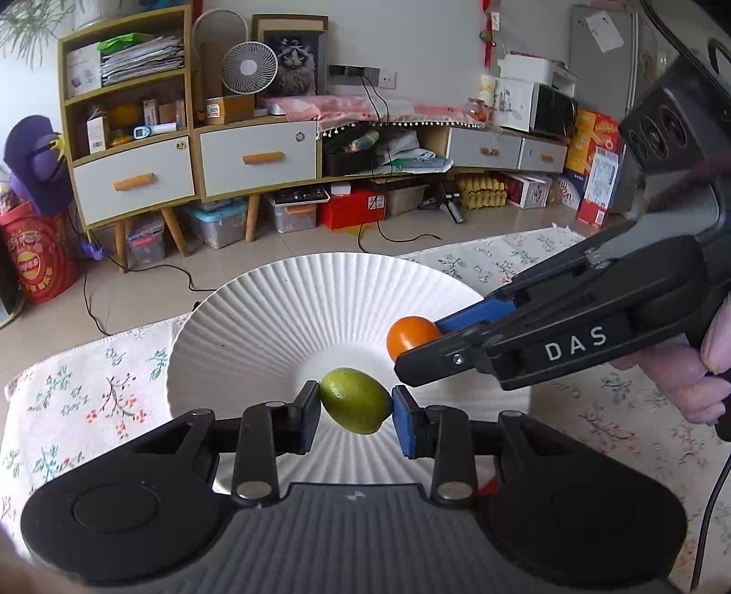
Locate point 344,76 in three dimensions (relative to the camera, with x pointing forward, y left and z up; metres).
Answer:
(1.086, 0.043, 0.914)

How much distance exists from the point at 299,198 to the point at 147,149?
521mm

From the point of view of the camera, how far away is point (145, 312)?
777mm

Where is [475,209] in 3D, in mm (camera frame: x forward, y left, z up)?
(1446, -551, 476)

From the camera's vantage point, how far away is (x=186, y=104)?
0.718m

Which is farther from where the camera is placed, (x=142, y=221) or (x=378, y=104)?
(x=378, y=104)

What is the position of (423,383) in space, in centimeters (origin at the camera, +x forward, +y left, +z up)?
(15.1, -3.1, -3.2)

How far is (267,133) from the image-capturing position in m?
0.871

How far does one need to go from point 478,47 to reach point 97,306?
1908 millimetres

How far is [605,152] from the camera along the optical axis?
1.290m

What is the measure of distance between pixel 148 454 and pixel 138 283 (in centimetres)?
102.0

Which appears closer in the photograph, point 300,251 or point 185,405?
point 185,405

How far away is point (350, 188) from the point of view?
113.1 centimetres

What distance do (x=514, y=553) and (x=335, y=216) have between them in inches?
45.83

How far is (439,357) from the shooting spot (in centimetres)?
14.2

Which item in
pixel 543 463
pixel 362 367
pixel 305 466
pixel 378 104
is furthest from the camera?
pixel 378 104

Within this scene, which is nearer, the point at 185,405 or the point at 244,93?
the point at 185,405

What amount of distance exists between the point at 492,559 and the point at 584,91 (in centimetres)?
242.6

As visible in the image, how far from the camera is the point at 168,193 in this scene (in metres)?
0.831

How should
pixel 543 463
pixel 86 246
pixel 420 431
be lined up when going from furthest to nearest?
pixel 86 246 → pixel 420 431 → pixel 543 463

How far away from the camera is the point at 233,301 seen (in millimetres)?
224

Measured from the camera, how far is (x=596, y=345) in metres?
0.081

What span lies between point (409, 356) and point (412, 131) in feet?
4.018
